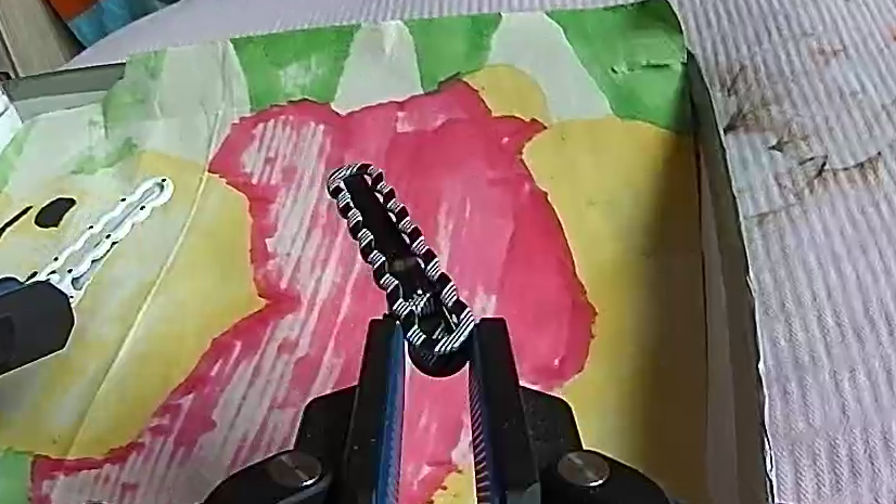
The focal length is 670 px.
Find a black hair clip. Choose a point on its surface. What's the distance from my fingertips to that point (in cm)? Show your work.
Where the fingertips would meet: pixel (431, 355), depth ≈ 12.9 cm
Black hair clip: pixel (395, 247), depth ≈ 13.6 cm
Ahead = object depth - fingertip depth = 13.6 - 12.9 = 0.7 cm
Right of the fingertips ≈ -0.7 cm
Down from the fingertips ≈ -2.1 cm
Total distance = sqrt(ahead^2 + right^2 + down^2) = sqrt(0.7^2 + (-0.7)^2 + (-2.1)^2) = 2.3 cm
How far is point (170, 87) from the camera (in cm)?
27.9
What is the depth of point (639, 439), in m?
0.148
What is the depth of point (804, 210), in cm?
17.5
